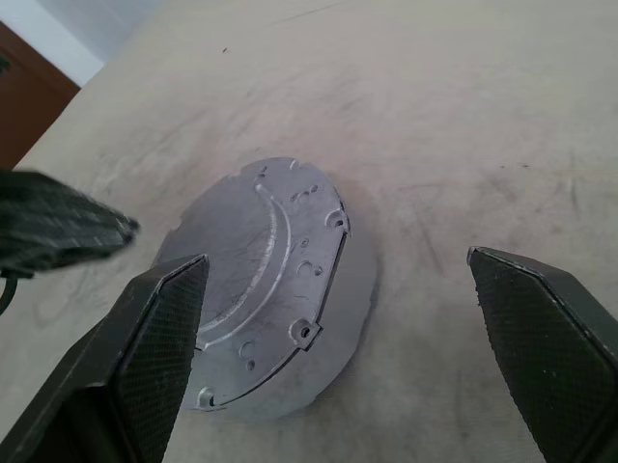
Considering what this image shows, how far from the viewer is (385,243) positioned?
0.144 m

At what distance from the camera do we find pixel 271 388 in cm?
10.6

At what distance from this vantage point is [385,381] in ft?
0.378

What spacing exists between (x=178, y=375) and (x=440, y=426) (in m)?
0.071

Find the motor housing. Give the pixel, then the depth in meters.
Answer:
(350,313), 0.117 meters

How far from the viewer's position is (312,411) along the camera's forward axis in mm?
121

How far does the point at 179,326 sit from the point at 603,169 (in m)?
0.134

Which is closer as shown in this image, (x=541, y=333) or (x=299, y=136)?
(x=541, y=333)

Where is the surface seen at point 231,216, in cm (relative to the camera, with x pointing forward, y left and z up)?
(15.2, 2.9, 0.5)

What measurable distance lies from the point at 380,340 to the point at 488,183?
0.226 feet

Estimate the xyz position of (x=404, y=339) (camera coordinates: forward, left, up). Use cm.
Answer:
(11.9, -3.2, -3.5)

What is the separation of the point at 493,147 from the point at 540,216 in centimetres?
3.5

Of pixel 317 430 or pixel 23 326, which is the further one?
pixel 23 326

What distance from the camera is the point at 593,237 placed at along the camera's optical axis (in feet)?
0.365

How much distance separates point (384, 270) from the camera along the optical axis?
0.452 ft

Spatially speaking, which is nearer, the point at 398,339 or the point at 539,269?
the point at 539,269

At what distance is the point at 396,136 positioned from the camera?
17.2 cm

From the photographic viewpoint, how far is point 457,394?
103 millimetres
